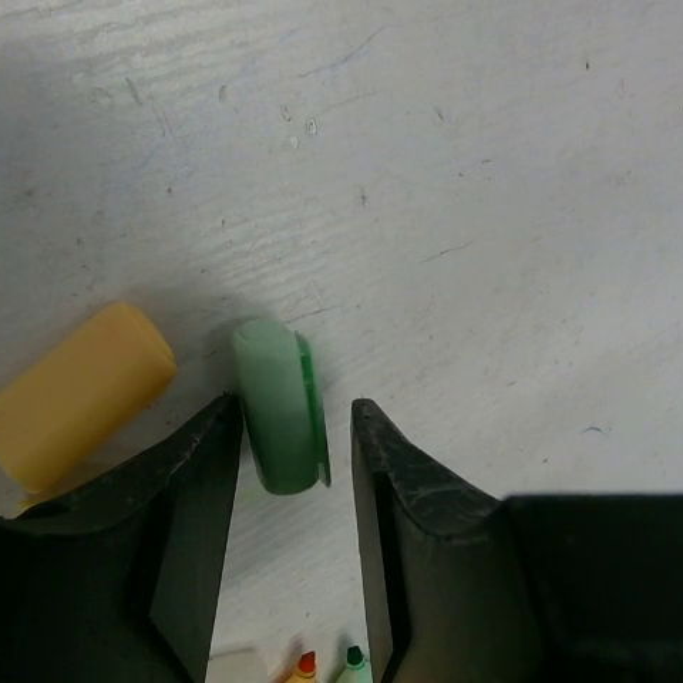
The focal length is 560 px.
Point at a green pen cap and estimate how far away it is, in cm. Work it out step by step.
Pixel: (279, 407)
Edge pixels: (263, 318), (300, 492)
Apparent size = √((300 − 263)² + (492 − 318)²) = 178 px
Real size ≈ 4.8 cm
Distance from the camera = focal length × real size ÷ apparent size = 560 × 4.8 ÷ 178 = 15.1 cm
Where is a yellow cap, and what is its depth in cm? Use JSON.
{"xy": [77, 394], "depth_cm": 11.4}
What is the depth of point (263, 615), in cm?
18.3
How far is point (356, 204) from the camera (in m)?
0.146
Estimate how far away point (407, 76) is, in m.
0.140
